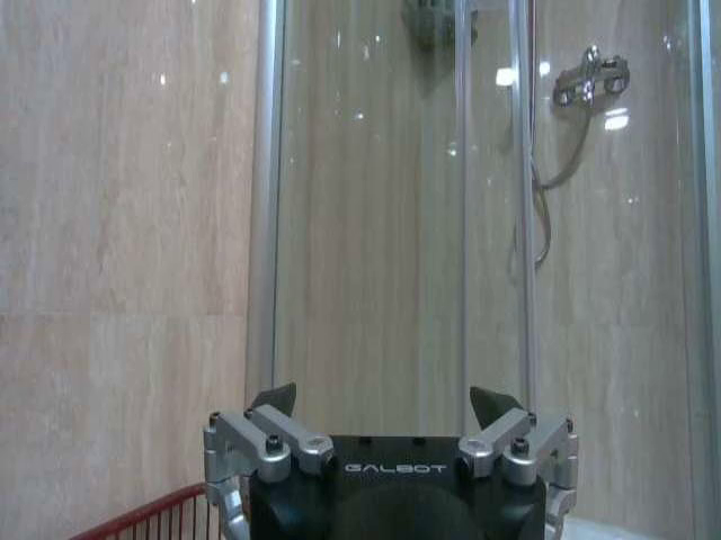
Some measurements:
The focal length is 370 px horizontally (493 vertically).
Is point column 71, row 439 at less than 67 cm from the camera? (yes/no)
yes

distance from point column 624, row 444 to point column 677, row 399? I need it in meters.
Looks like 0.169 m.

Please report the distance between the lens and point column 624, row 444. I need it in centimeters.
Estimated at 108.7 cm.

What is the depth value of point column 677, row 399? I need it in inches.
That's 40.9 in.

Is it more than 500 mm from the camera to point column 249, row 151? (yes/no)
yes

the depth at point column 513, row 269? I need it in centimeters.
It's 54.1 cm away.

